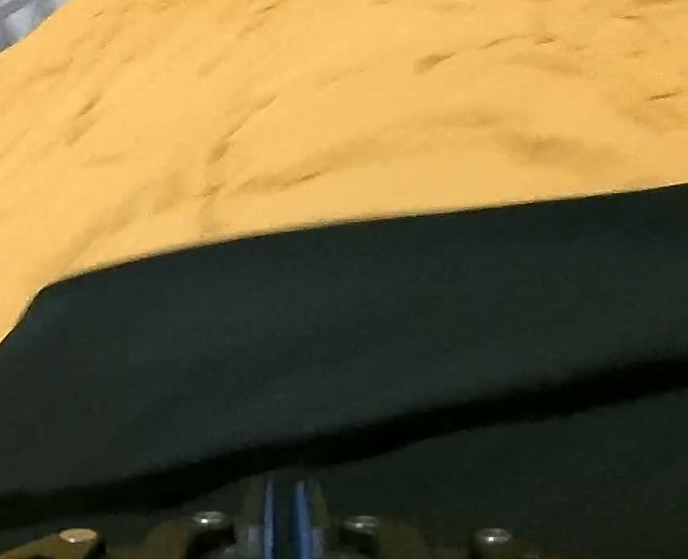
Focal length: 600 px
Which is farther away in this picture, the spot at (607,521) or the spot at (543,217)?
spot at (543,217)
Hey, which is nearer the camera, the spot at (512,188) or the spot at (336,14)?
spot at (512,188)
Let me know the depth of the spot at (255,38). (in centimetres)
76.7
